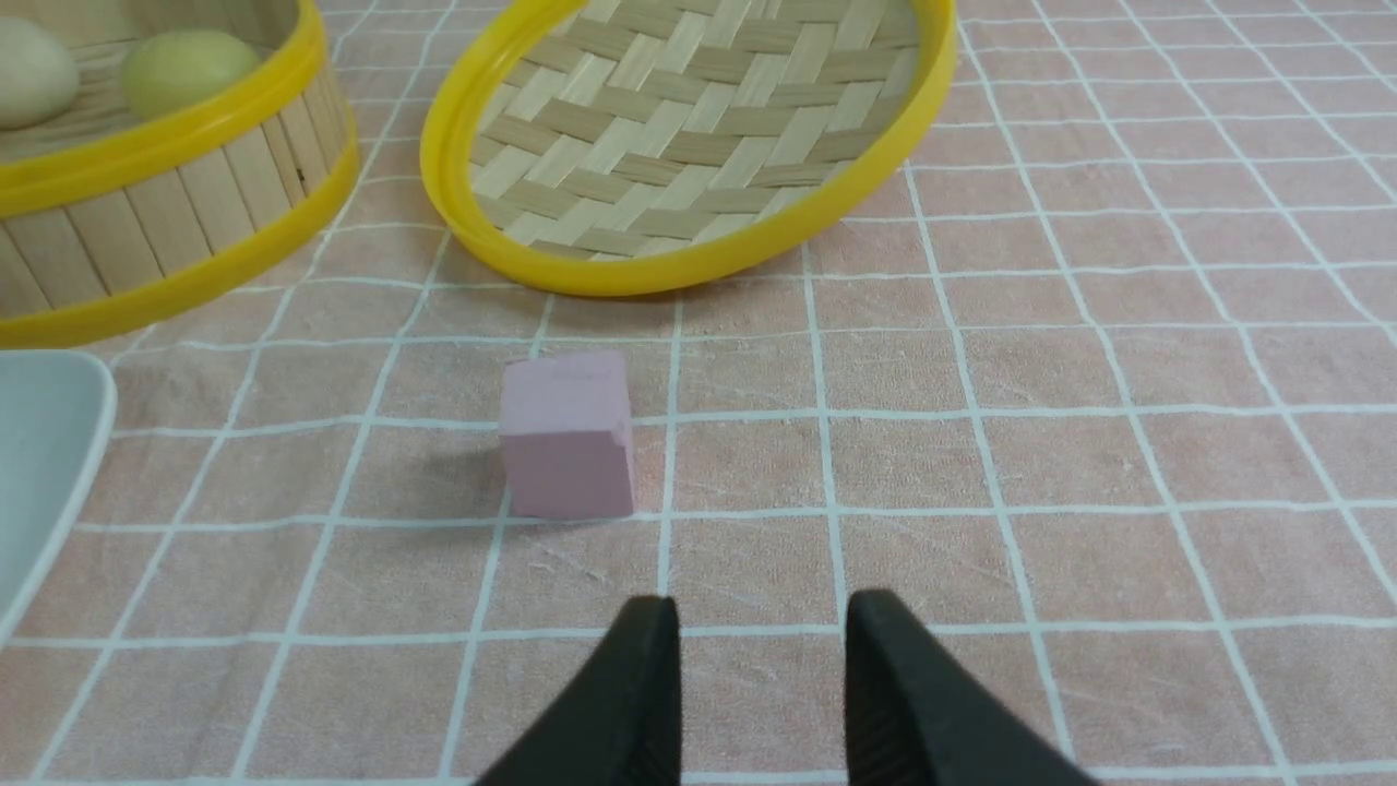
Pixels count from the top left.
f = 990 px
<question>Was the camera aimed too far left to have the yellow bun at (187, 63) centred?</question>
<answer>no</answer>
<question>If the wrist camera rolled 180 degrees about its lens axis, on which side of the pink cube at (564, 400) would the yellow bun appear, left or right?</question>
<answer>right</answer>
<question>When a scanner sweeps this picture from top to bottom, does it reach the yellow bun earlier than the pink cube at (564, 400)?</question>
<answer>yes</answer>
